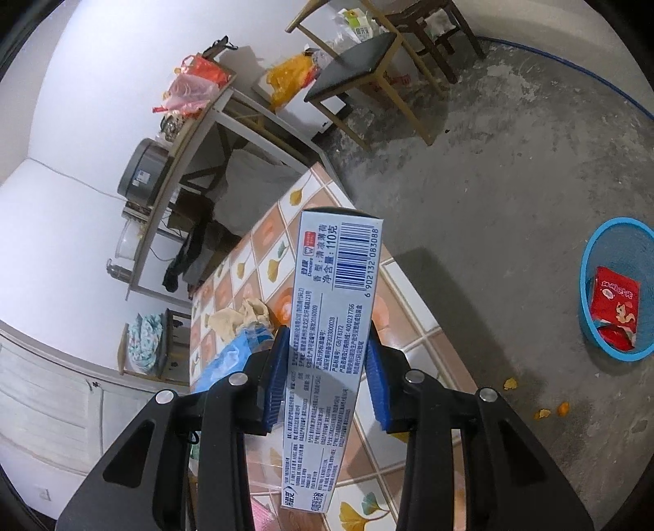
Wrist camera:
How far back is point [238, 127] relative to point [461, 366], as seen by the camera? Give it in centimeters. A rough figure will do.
roughly 54 centimetres
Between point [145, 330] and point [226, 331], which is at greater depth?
point [145, 330]
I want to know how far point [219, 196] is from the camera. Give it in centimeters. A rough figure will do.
roughly 137 centimetres
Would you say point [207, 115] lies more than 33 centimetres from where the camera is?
yes
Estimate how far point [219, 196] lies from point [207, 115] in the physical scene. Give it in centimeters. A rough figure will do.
roughly 76 centimetres
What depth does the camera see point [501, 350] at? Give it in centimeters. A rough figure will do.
roughly 49 centimetres
